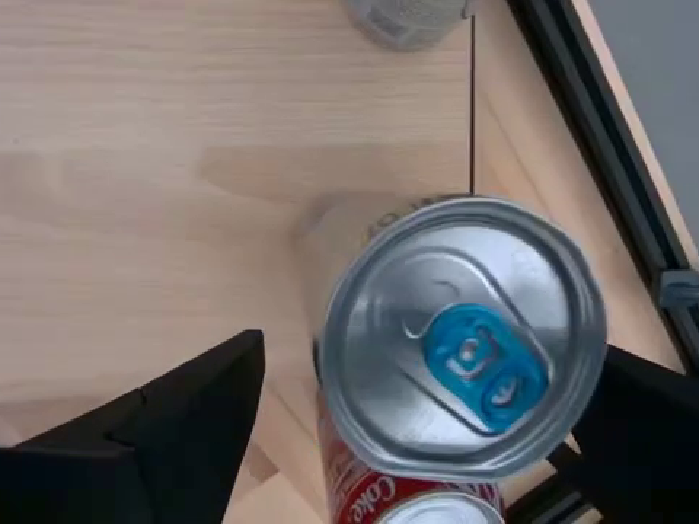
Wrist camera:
1. Guess how far the spot at pixel (624, 338) is from the lens.
[A] 0.290 m [B] 0.139 m
[A] 0.290 m
2. Give me the range from the camera to the spot at pixel (96, 352).
[A] 0.113 m [B] 0.208 m
[B] 0.208 m
3. Is the spot at pixel (26, 403) less than 0.4 m out from the lens?
[A] No [B] Yes
[B] Yes
